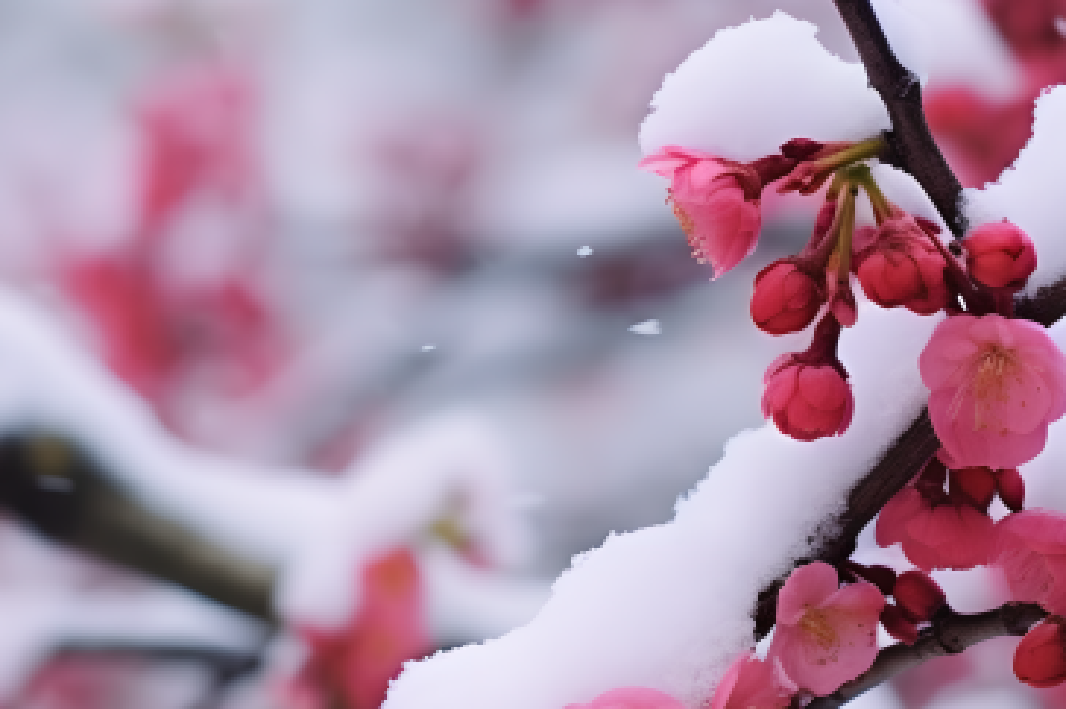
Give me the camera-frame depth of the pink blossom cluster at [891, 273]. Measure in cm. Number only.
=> 22.5
